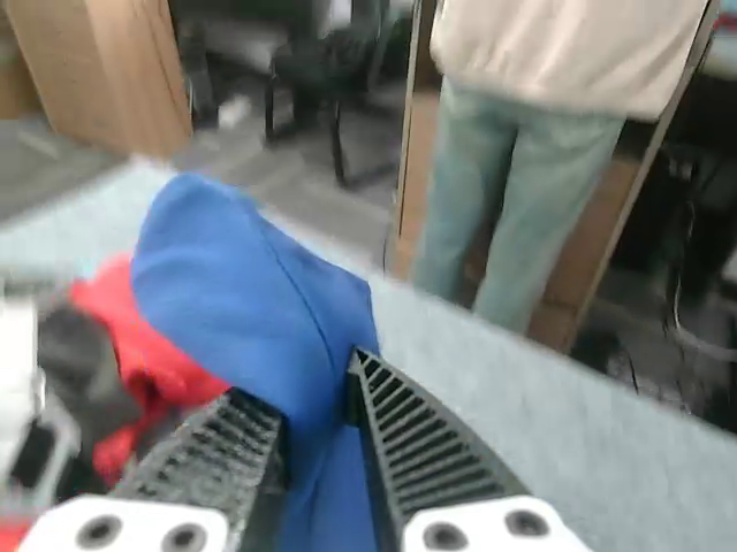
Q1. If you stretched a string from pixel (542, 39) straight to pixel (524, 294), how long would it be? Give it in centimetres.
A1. 50.1

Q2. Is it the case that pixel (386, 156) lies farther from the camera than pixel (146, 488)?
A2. Yep.

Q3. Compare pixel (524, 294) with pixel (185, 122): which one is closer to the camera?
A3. pixel (524, 294)

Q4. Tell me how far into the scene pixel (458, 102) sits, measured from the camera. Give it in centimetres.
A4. 90.4

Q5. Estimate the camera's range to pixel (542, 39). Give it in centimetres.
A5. 73.8

